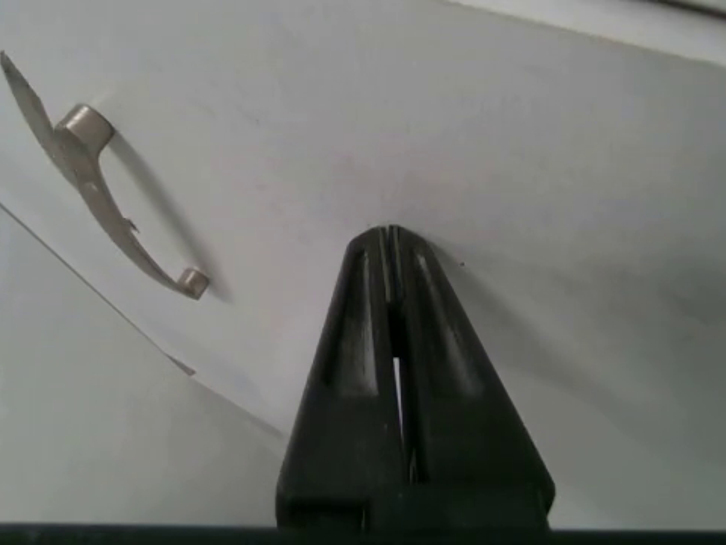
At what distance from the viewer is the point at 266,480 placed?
34.09 inches

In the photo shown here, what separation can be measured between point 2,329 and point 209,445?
521mm

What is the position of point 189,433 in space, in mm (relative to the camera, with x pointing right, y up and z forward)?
(-315, -293, 901)

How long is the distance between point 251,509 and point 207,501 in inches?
3.10

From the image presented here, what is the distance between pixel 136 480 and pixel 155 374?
0.620 ft

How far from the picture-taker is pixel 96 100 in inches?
7.07

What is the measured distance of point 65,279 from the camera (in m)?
1.050

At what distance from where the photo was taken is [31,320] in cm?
101.4

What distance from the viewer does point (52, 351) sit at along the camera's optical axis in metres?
0.981

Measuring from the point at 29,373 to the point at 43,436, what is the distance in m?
0.135

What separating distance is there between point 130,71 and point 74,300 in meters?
1.032

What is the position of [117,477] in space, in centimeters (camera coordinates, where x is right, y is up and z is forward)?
(-43.7, -36.4, 87.5)

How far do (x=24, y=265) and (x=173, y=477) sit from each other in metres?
0.590

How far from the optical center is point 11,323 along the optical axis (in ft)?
3.324

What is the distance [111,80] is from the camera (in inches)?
6.46

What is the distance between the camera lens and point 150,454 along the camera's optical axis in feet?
2.915

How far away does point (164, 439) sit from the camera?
898 mm

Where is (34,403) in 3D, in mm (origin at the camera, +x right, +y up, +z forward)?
(-630, -251, 938)
